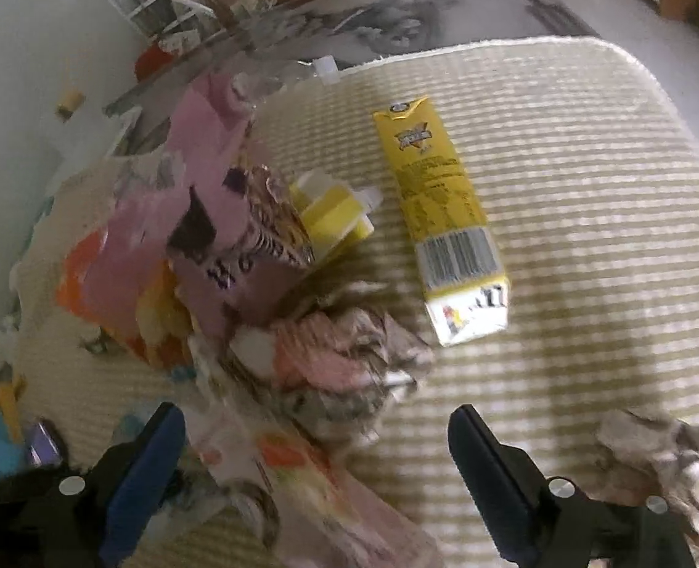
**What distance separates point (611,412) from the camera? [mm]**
149 millimetres.

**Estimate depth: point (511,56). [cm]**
27.9 centimetres.

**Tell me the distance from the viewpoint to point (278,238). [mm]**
160 millimetres.

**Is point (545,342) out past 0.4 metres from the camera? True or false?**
False.

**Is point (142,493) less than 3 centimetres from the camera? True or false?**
False.

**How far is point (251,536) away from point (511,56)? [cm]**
42.4 centimetres.

